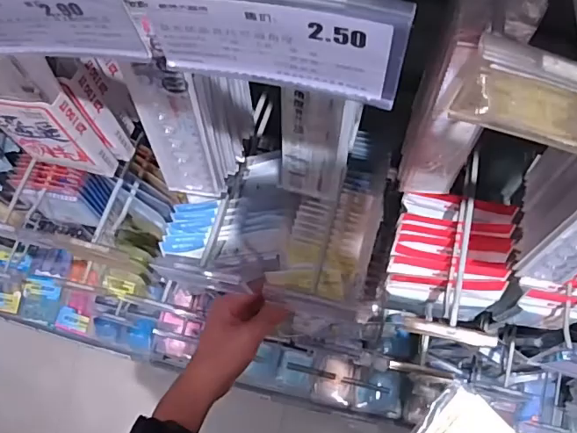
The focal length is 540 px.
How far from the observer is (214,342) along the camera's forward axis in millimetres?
466

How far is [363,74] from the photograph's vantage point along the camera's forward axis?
16.7 centimetres

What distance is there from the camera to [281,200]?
52.7 cm

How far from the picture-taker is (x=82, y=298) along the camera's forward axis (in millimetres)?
1196

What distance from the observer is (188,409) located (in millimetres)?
444

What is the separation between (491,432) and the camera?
1.333 feet

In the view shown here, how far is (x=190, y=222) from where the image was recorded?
1.735ft

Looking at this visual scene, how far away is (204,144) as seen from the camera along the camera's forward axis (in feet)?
1.150

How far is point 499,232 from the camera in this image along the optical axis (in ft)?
1.749
